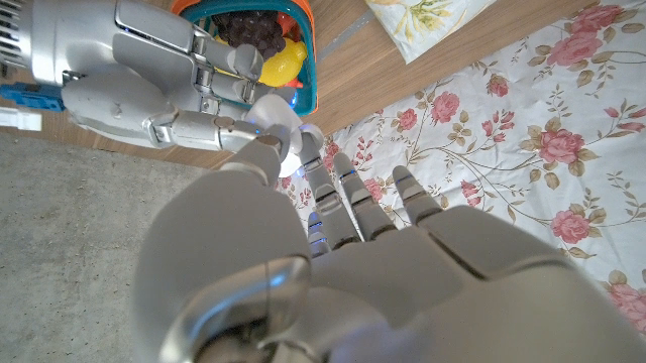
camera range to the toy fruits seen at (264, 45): 10.9 in
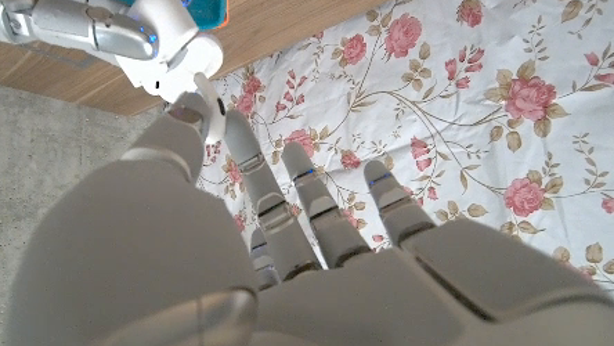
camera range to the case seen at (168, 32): 6.5 in
